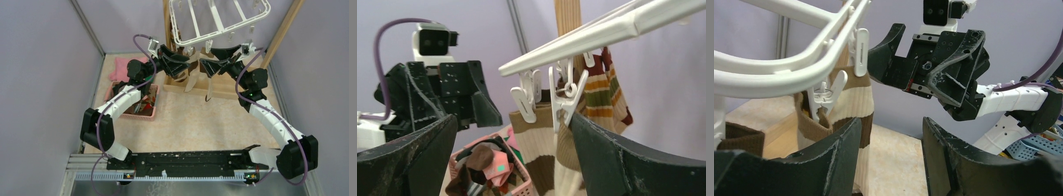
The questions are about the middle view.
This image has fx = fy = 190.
Operator: How far is the white clip at (526, 97) from where the fingertips are, in millimeters? No need to be exact.
Robot: 64 mm from the fingertips.
